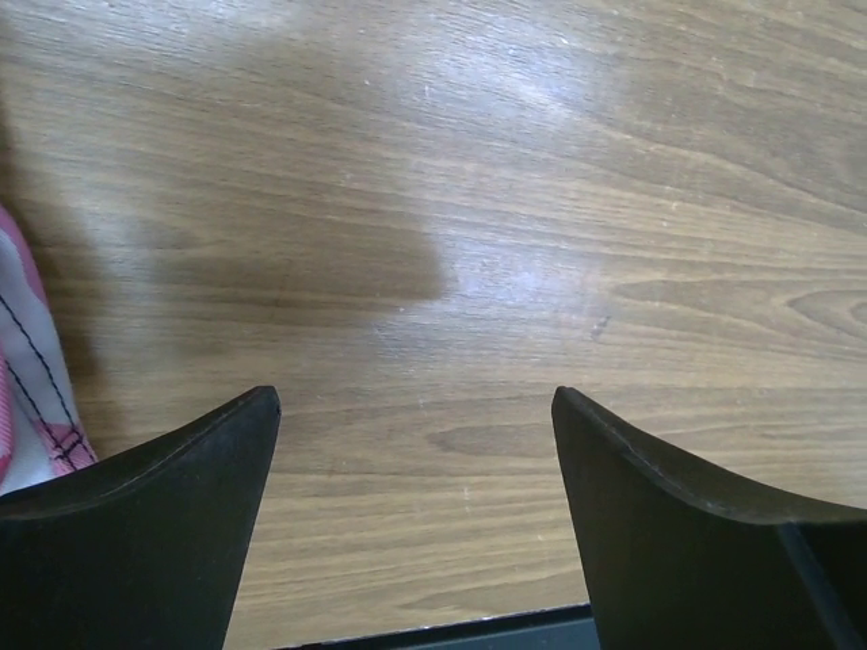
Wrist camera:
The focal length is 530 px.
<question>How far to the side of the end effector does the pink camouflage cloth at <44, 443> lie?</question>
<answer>94 mm to the left</answer>
